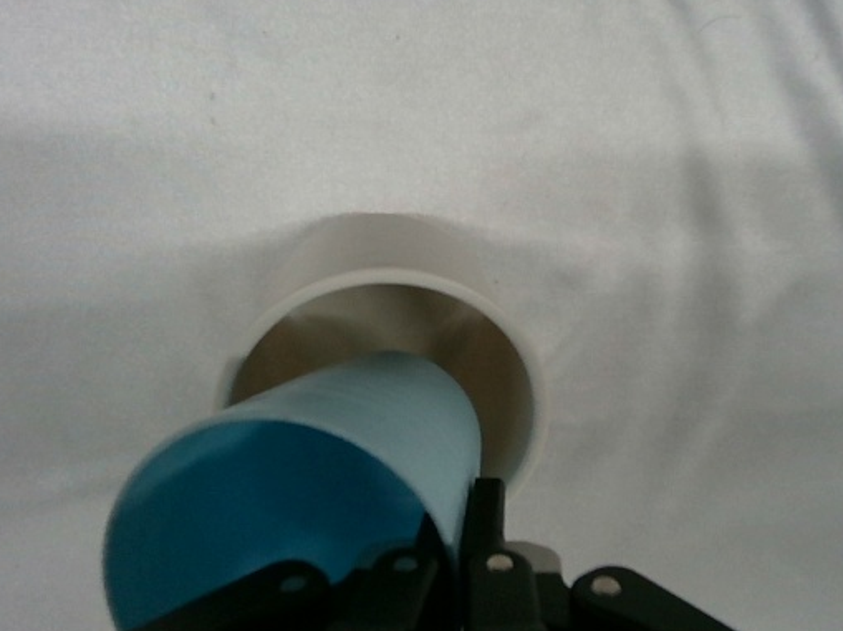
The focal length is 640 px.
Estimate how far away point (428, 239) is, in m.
0.241
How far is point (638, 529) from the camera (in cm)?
31.9
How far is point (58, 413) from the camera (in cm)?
24.6
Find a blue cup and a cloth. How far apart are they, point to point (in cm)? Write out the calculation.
Blue cup: at (325, 469), depth ≈ 20.7 cm
Cloth: at (722, 121), depth ≈ 27.2 cm
Gap in the image plane ≈ 19.9 cm
Depth gap = 27.2 - 20.7 = 6.5 cm
Distance = sqrt(gap in the image plane^2 + depth gap^2) = sqrt(19.9^2 + 6.5^2) = 20.9 cm
